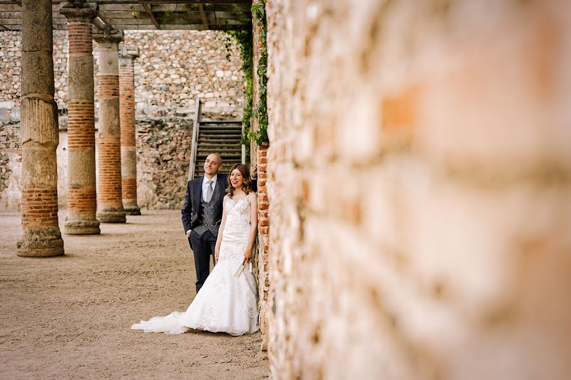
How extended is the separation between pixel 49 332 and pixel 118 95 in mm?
11057

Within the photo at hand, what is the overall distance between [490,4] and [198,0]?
11.2 metres

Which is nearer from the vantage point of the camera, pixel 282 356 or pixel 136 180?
pixel 282 356

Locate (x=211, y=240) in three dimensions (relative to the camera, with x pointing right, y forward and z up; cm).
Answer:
(-69, 543, -48)

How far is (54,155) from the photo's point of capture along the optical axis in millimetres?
9008

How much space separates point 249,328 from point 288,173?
331cm

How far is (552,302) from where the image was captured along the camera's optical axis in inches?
17.1

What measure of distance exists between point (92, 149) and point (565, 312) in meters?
12.3

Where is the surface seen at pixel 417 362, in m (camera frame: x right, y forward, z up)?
(0.14, 0.63, -0.19)

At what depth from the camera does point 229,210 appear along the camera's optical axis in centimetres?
507

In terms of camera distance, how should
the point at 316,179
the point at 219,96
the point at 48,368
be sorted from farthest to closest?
1. the point at 219,96
2. the point at 48,368
3. the point at 316,179

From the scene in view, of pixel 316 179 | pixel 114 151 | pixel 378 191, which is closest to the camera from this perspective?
pixel 378 191

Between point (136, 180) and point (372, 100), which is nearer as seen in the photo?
point (372, 100)

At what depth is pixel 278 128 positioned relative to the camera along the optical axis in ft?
6.25

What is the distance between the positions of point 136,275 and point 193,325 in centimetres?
297

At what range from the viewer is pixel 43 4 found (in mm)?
8781

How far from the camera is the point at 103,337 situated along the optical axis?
178 inches

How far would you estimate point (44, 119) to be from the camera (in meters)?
8.82

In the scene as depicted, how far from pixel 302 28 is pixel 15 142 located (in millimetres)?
20137

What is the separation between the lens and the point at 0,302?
580 cm

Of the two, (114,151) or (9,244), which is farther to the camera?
(114,151)

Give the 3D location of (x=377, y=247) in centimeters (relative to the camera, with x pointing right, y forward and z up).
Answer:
(12, 78, -8)

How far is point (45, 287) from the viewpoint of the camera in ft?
21.6
